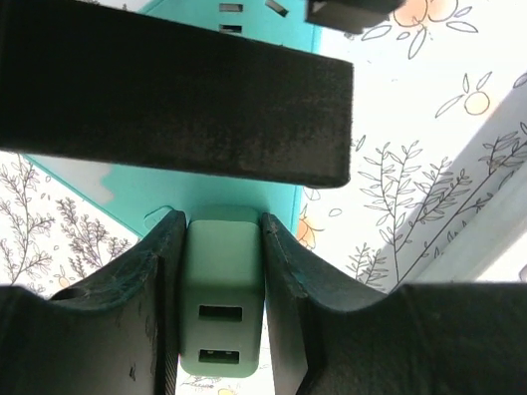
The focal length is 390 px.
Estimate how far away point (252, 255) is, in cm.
12.0
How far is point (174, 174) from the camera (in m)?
0.148
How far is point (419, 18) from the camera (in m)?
0.136
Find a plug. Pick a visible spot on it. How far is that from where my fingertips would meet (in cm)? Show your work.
Where the fingertips would meet: pixel (222, 219), depth ~ 14.9 cm
Plug: pixel (220, 314), depth ~ 11.5 cm
Ahead = object depth - fingertip depth = 11.5 - 14.9 = -3.4 cm
Right of the fingertips ~ -0.1 cm
Down from the fingertips ~ 2.4 cm
Distance = sqrt(ahead**2 + right**2 + down**2) = sqrt((-3.4)**2 + (-0.1)**2 + 2.4**2) = 4.2 cm
